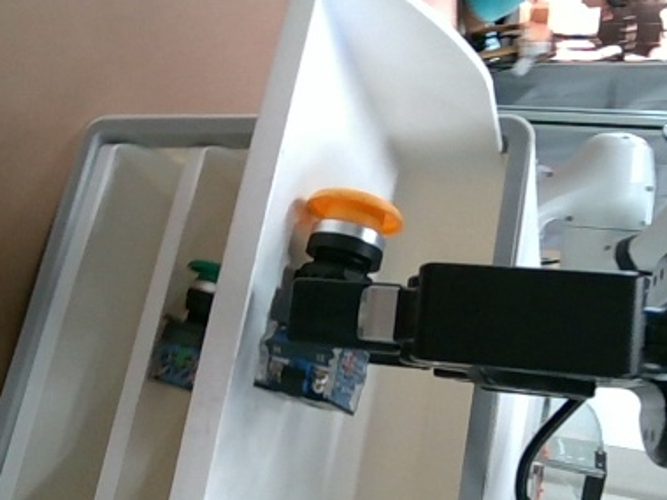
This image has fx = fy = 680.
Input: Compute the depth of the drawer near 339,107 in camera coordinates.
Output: That's 0.301 metres.
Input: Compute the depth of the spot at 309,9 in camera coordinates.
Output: That's 0.251 metres.
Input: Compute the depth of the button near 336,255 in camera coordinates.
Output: That's 0.257 metres.
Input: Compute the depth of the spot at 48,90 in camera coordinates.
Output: That's 0.421 metres.
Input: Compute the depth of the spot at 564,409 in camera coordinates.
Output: That's 0.268 metres.
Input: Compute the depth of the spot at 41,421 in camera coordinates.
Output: That's 0.399 metres.
